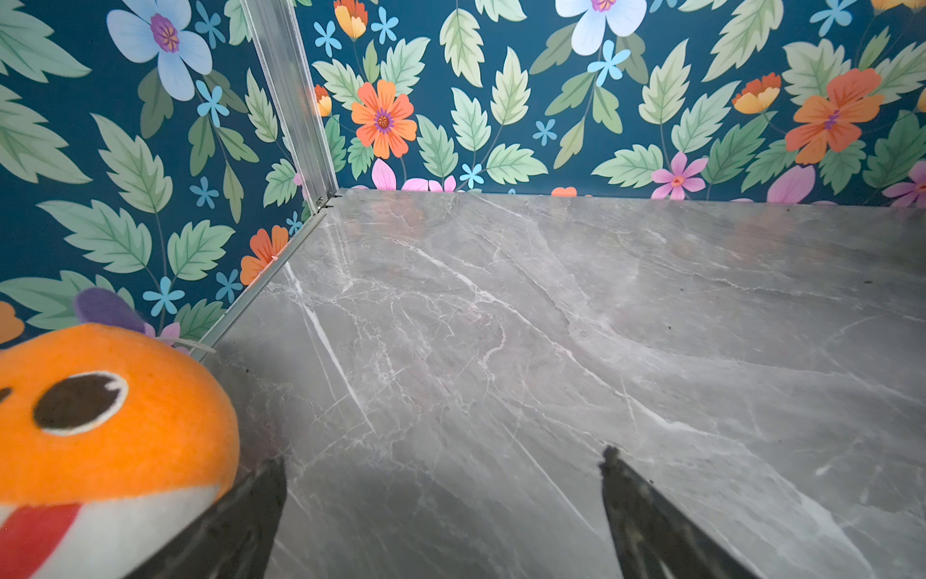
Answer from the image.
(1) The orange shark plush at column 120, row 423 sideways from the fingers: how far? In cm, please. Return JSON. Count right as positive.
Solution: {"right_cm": -11.6}
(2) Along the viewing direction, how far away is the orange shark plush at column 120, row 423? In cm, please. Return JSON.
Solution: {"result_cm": 11.5}
